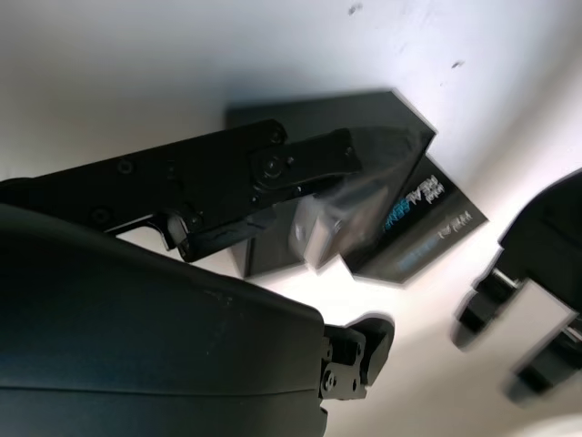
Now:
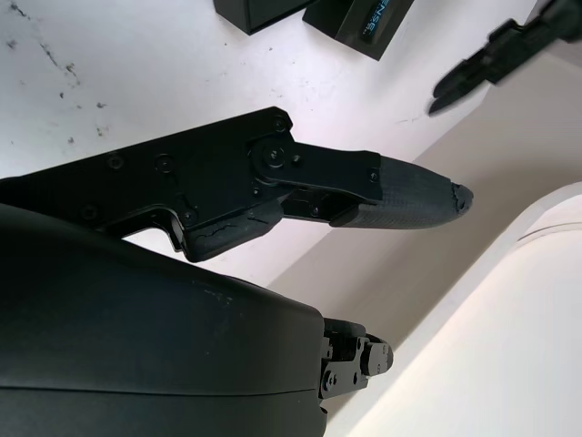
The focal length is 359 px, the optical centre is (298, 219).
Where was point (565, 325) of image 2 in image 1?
out of view
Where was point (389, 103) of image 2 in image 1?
[415, 294]
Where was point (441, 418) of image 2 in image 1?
out of view
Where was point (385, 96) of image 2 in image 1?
[411, 289]
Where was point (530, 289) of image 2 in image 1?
out of view
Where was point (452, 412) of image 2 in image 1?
out of view
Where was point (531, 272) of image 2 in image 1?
out of view
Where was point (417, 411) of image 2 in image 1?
out of view
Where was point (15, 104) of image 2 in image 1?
out of view
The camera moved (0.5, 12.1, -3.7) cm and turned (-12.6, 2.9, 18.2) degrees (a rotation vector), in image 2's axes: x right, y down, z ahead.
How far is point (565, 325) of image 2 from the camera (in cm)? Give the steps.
Same point in image 1: out of view, so can't triangulate
Depth ≈ 81.2 cm
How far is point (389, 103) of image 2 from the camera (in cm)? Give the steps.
Same point in image 1: (415, 294)
Lens distortion: small
Without the rotation = (415, 294) rotated by (12.6, -2.9, -18.2) degrees = (399, 179)
Disparity in y = 179 − 103 = 76 px
Pixels from centre = 179 − 219 = -40 px
Depth = (focal length × move down − pixels from centre × move ahead) / disparity = (359 × 12.1 − (-40) × (-3.7)) / 76 = (4343.9 − 148) / 76 = 4195.9 / 76 = 55.2 cm
